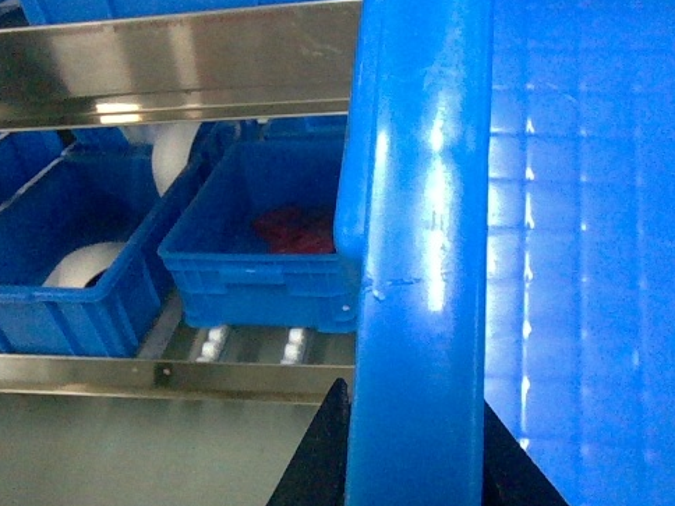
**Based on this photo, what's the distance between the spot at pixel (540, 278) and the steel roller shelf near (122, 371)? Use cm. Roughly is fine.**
87 centimetres

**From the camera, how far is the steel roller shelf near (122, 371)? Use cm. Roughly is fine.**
Depth: 94 centimetres.

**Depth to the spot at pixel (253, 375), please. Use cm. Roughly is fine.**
That's 92 centimetres.

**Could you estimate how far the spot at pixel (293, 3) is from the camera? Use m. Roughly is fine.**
0.44 metres or so.

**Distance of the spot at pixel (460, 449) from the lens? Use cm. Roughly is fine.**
That's 7 centimetres.

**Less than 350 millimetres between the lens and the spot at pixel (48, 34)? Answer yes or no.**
No.

